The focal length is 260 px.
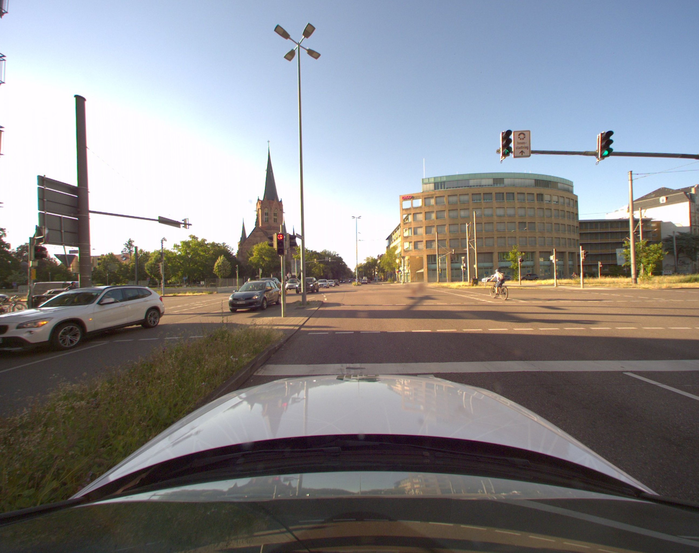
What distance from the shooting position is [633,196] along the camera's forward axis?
26.6 metres

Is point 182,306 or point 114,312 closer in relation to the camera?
point 114,312

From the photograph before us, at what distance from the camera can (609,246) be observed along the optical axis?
76.5 m

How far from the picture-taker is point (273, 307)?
13.7m

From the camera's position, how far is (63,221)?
13.6 metres

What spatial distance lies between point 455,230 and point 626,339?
200 ft

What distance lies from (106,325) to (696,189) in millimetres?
126760

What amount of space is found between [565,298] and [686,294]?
821cm

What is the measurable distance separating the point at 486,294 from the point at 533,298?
3.45 meters

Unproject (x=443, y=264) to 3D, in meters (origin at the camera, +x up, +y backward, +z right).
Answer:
(2.54, -64.03, 21.87)

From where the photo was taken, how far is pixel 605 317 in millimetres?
8697

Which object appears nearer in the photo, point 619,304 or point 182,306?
point 619,304

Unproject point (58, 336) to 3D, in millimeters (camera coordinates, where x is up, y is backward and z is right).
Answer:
(-1490, -6399, -7244)

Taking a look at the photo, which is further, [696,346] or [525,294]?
[525,294]

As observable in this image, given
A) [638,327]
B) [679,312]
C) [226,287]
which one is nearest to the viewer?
[638,327]

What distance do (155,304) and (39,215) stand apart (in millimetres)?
9459

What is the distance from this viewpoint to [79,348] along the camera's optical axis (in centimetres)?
664

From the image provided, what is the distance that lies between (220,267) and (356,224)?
1191 inches

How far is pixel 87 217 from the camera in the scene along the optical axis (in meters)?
14.1

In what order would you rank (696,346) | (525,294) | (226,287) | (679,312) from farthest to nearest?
(226,287), (525,294), (679,312), (696,346)

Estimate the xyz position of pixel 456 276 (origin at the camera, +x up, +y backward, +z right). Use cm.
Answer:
(-31, -6342, 2481)

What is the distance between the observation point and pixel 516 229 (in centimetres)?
6245

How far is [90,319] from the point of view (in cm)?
723
